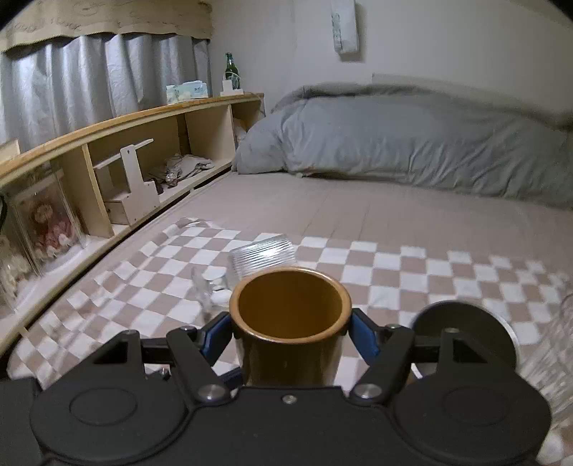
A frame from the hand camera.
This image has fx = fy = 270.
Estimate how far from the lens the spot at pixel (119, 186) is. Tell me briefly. Looks like 66.9 centimeters.
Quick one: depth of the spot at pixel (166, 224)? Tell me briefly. Maybe 62.0 centimeters.
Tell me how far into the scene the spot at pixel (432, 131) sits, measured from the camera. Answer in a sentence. The camera is 80.7 centimeters from the spot at pixel (432, 131).
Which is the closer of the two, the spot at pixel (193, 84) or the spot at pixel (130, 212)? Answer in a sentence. The spot at pixel (130, 212) sits closer.
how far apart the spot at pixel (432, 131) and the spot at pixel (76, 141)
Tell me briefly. About 108.2 centimeters.
